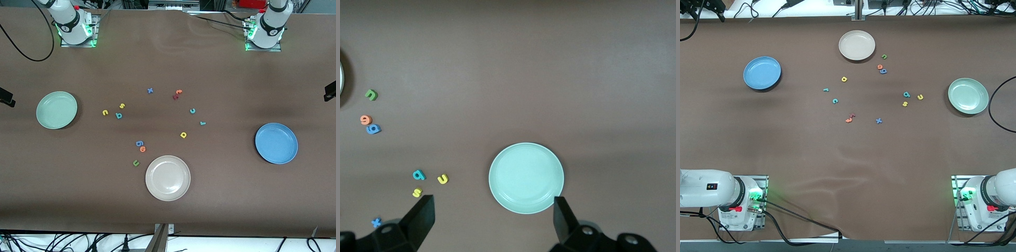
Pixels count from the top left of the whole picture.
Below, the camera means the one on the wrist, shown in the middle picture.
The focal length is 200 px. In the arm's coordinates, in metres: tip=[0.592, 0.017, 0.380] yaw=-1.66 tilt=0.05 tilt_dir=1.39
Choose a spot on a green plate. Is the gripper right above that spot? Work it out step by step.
Green plate: pixel (527, 177)
Spot straight below the gripper: (511, 133)
Gap right in the picture ~ 0.042 m
Gap up in the picture ~ -0.123 m
Picture right, in the arm's axes = (cos(yaw), sin(yaw)) = (cos(-1.66), sin(-1.66)) = (-0.089, -0.996)
Picture up, in the arm's axes = (-sin(yaw), cos(yaw)) = (0.996, -0.089)
Move = gap right * picture right + gap up * picture up = 0.042 * (-0.089, -0.996) + (-0.123) * (0.996, -0.089) = (-0.126, -0.031) m
Goal = tip + move = (0.592, 0.017) + (-0.126, -0.031) = (0.466, -0.014) m
Distance to move = sqrt((-0.126)**2 + (-0.031)**2) = 0.130 m
Lined up (within 0.02 m)? 0.130 >= 0.02, so no
